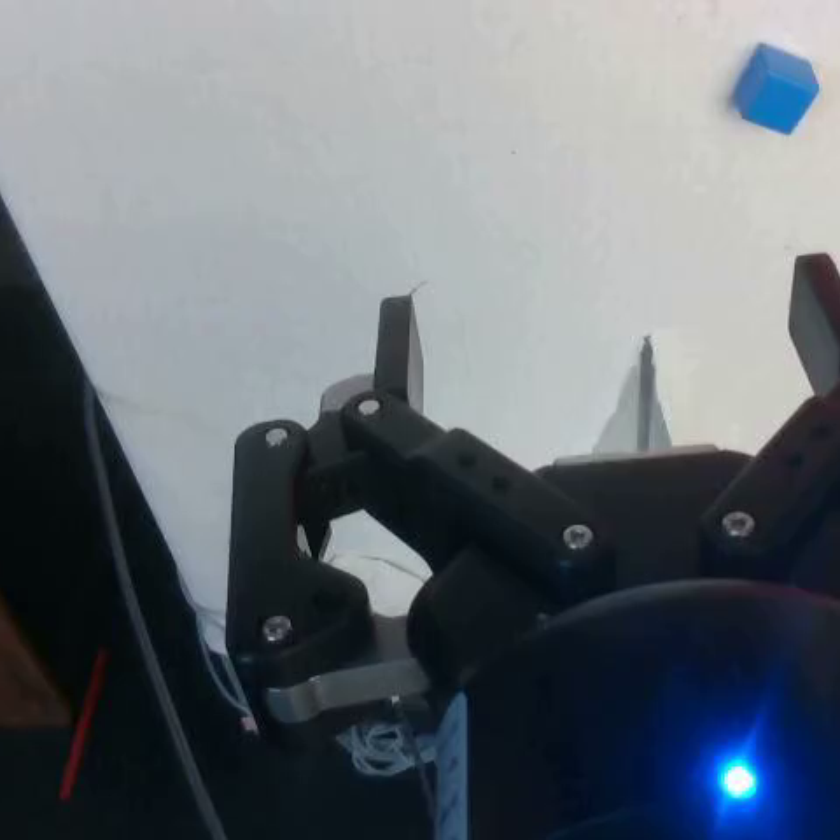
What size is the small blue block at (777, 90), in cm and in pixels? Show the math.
Physical span ≈ 3.6 cm
Edges: (744, 74), (809, 106)
Span in pixels = √((809 - 744)² + (106 - 74)²) = 72 px
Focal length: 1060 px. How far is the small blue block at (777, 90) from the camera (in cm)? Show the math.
Distance = focal length · physical span / span in pixels = 1060 · 3.6 / 72 = 53.0 cm
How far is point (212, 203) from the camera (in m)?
0.627
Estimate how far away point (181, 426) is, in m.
0.764
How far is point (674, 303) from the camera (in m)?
0.667
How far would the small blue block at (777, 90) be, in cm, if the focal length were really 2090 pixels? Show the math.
Distance = focal length · physical span / span in pixels = 2090 · 3.6 / 72 = 104.5 cm
